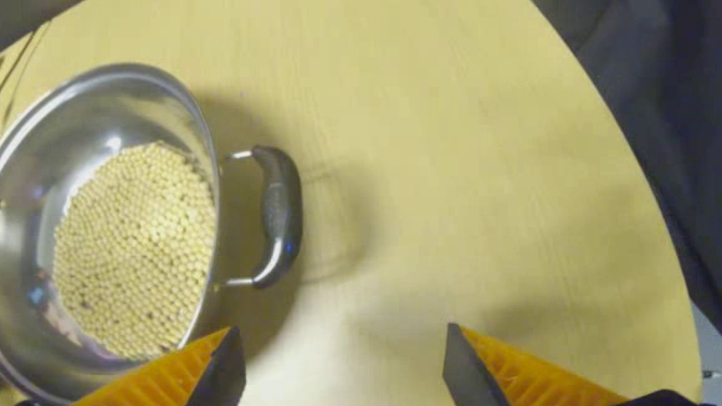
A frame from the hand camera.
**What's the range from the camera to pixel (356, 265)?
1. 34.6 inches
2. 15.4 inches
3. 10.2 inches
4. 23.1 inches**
3

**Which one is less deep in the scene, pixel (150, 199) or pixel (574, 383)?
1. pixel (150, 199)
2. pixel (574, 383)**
2

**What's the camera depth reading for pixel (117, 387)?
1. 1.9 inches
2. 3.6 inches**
2

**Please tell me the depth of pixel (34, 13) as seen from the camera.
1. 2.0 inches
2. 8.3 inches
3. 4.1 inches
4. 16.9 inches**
4

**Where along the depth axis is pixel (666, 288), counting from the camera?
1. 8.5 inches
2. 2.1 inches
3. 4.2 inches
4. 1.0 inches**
1

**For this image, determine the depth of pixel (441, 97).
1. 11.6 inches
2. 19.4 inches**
1

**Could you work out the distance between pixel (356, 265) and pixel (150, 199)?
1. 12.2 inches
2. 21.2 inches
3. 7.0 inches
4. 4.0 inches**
3

